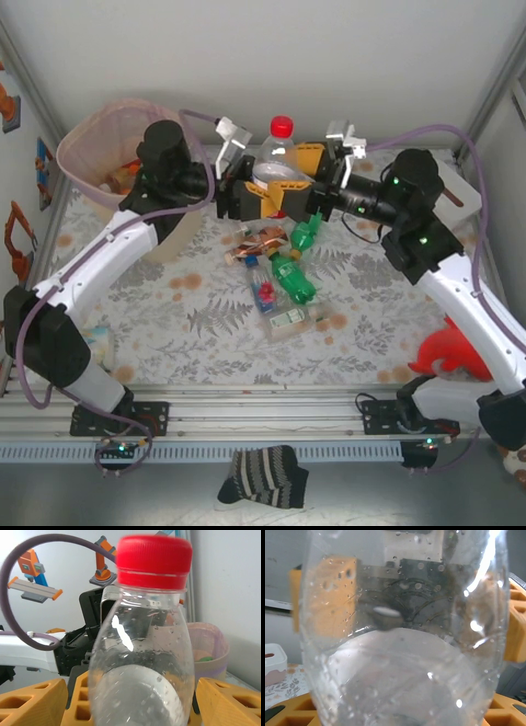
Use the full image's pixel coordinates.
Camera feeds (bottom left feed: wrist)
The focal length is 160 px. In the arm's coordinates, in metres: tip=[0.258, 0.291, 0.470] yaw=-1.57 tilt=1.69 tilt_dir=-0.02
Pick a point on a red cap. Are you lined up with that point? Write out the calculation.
Red cap: at (154, 560)
Going straight down, the gripper lands at: (132, 686)
Gap right in the image ≈ 0.021 m
Gap up in the image ≈ 0.000 m
Image right, in the arm's axes = (cos(yaw), sin(yaw)) = (cos(-1.57), sin(-1.57)) = (0.001, -1.000)
Image up, in the arm's axes = (-sin(yaw), cos(yaw)) = (1.000, 0.001)
Move = gap right × image right + gap up × image up = 0.021 × (0.001, -1.000) + 0.000 × (1.000, 0.001) = (0.000, -0.021) m
New position = tip + move = (0.258, 0.291) + (0.000, -0.021) = (0.258, 0.270) m
Length of the move = √(0.000² + (-0.021)²) = 0.021 m
Lined up (within 0.02 m)? 0.021 ≥ 0.02, so no
